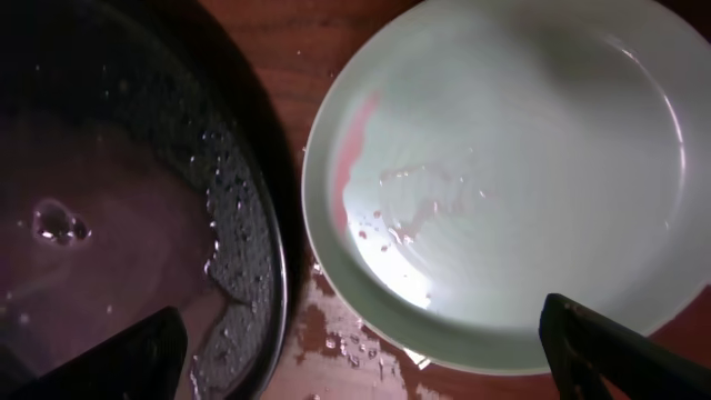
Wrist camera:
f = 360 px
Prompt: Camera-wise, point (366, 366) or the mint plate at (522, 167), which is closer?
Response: It's the mint plate at (522, 167).

